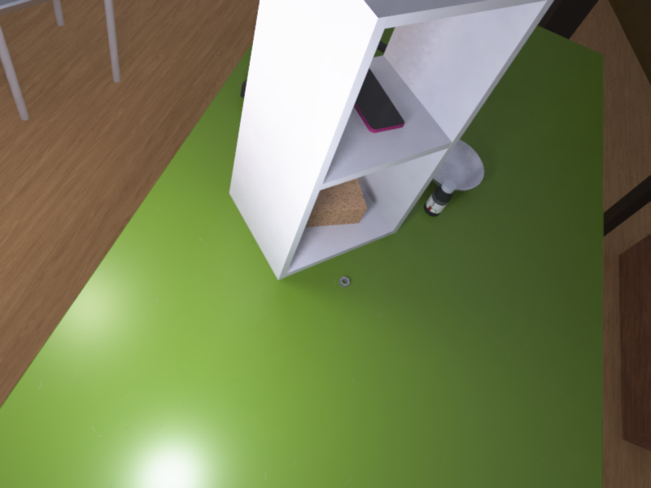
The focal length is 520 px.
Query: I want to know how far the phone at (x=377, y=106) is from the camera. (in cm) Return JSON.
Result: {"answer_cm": 91.3}
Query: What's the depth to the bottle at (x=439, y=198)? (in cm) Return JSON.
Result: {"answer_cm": 119.1}
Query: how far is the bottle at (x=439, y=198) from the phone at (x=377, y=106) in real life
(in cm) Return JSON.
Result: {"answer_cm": 35.3}
